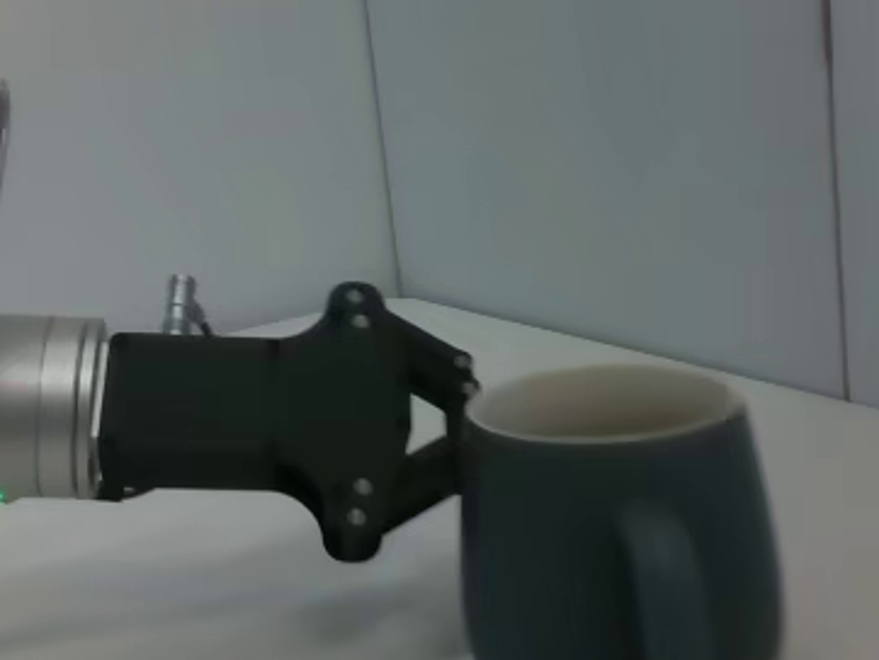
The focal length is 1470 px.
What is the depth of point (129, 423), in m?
0.44
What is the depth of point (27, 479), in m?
0.44
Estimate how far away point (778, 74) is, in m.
0.68
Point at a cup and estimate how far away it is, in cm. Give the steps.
Pixel: (620, 554)
Opposite edges: (463, 566), (779, 555)
Apparent size = √((779 - 463)² + (566 - 555)²) = 316 px
Physical size ≈ 8.8 cm
Distance from the camera = focal length · physical size / apparent size = 1470 · 8.8 / 316 = 40.9 cm
